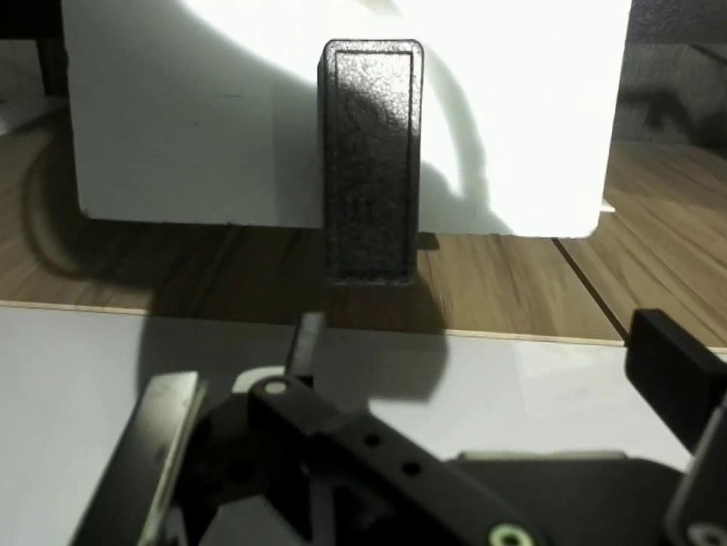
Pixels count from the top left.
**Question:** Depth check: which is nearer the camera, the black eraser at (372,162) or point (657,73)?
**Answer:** Comparing the black eraser at (372,162) and point (657,73), the smaller distance from the camera belongs to the black eraser at (372,162).

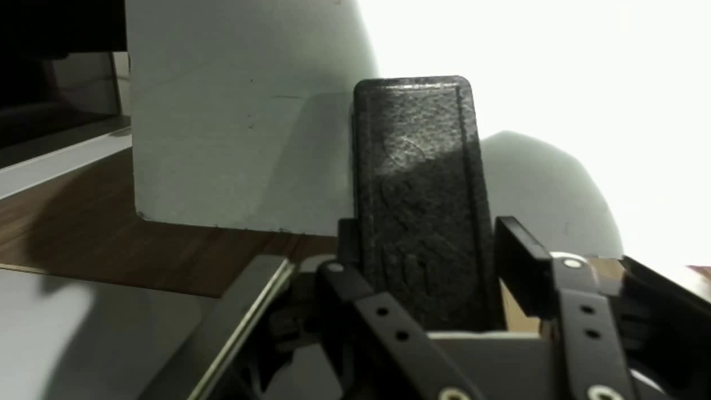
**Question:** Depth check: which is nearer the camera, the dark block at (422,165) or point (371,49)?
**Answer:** Comparing the dark block at (422,165) and point (371,49), the smaller distance from the camera belongs to the dark block at (422,165).

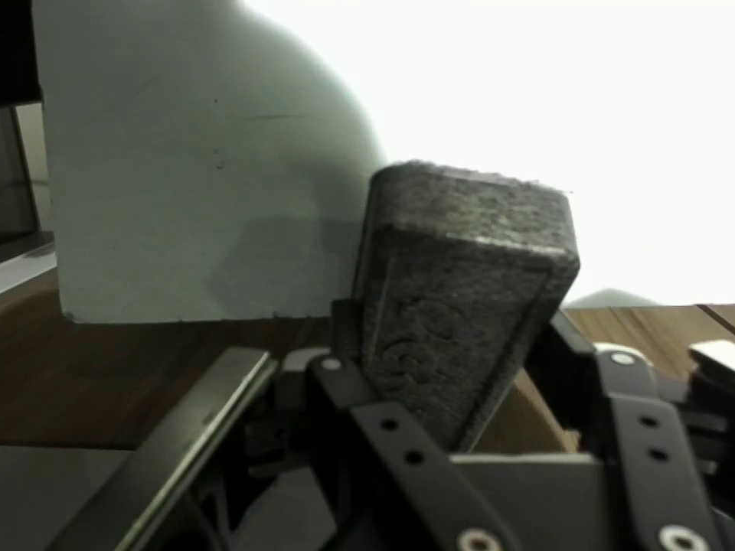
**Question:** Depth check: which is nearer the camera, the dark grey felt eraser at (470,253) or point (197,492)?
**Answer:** Comparing the dark grey felt eraser at (470,253) and point (197,492), the smaller distance from the camera belongs to point (197,492).

